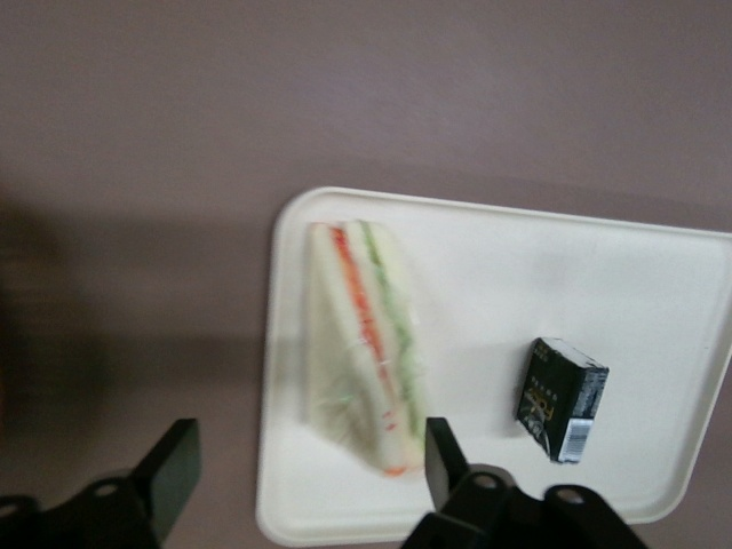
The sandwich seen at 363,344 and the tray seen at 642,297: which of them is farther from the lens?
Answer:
tray
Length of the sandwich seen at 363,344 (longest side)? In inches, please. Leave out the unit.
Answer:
5.7
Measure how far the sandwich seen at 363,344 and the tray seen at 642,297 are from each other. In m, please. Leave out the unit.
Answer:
0.244
